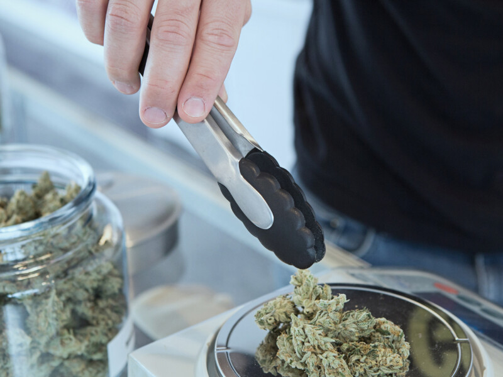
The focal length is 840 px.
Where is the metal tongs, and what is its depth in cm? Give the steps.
Position in the image: (253, 184)
Endpoints: (148, 26), (315, 261)
Span in pixels = sqrt((315 - 148)^2 + (261 - 26)^2) = 288 px
True span: about 13.6 cm
Depth = focal length * true span / span in pixels = 840 * 13.6 / 288 = 39.7 cm
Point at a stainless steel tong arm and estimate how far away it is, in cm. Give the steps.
Position in the image: (223, 152)
Endpoints: (148, 26), (270, 225)
Span in pixels = sqrt((270 - 148)^2 + (225 - 26)^2) = 233 px
True span: about 11.3 cm
Depth = focal length * true span / span in pixels = 840 * 11.3 / 233 = 40.7 cm
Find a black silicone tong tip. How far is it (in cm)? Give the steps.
Position in the image: (285, 211)
Endpoints: (248, 154), (312, 264)
Span in pixels = sqrt((312 - 248)^2 + (264 - 154)^2) = 127 px
True span: about 5.9 cm
Depth = focal length * true span / span in pixels = 840 * 5.9 / 127 = 39.0 cm
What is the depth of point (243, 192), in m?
0.395
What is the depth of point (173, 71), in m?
0.418
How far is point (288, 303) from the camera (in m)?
0.416
